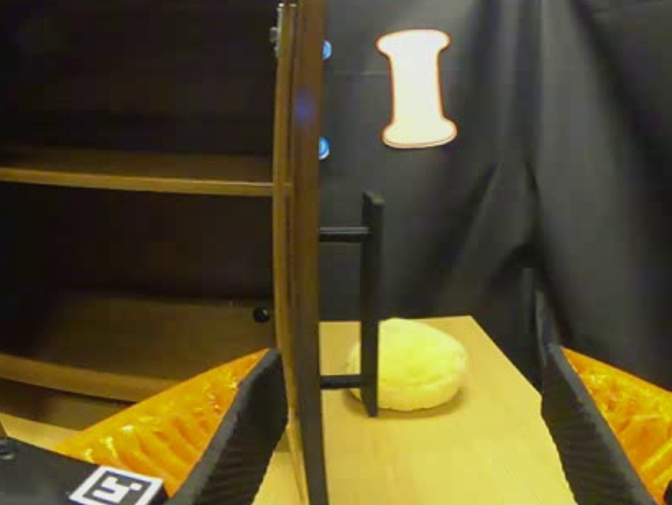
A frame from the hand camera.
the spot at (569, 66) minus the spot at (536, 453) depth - 16.7 inches.
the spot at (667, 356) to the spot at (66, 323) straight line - 38.3 inches.
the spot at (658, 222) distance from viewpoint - 32.2 inches.
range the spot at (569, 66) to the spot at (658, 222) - 18.4 inches.
